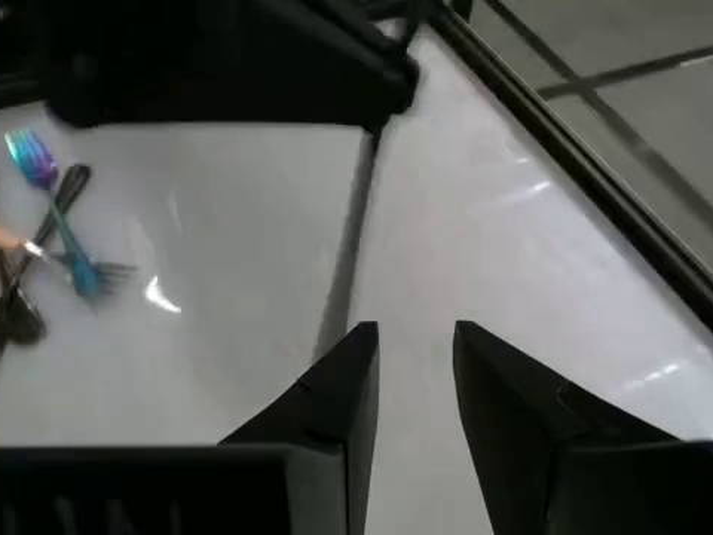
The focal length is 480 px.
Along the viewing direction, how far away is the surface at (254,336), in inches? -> 12.8 inches
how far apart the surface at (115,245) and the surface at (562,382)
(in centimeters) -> 35.7 centimeters
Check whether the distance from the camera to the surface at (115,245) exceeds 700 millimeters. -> no
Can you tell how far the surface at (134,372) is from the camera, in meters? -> 0.311 meters
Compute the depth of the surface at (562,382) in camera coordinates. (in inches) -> 3.0 inches
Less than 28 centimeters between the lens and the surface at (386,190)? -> no
